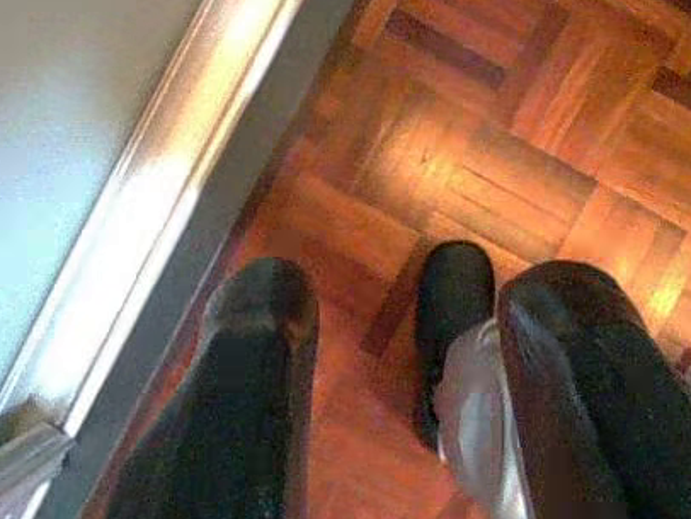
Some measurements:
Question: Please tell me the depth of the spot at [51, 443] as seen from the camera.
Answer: I'd estimate 0.526 meters.

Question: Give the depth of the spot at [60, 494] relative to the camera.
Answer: About 0.570 meters.

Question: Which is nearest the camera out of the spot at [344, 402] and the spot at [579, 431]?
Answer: Closer: the spot at [579, 431]

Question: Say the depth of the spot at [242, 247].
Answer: Depth: 0.683 meters.

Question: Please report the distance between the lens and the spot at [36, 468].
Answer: Approximately 0.508 meters.

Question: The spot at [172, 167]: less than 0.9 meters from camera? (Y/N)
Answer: Y

